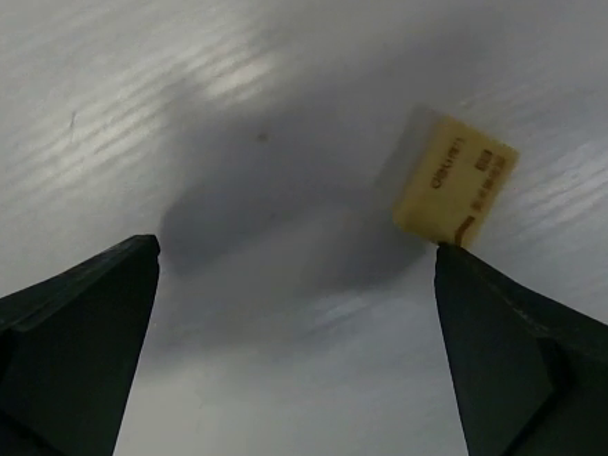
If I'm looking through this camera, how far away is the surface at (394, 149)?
151 mm

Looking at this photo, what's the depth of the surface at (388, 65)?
144 mm

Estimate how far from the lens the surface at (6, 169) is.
152 mm

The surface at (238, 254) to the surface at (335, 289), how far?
31 mm

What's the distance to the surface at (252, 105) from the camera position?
147 mm

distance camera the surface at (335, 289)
164 mm

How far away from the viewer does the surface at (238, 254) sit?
161 mm

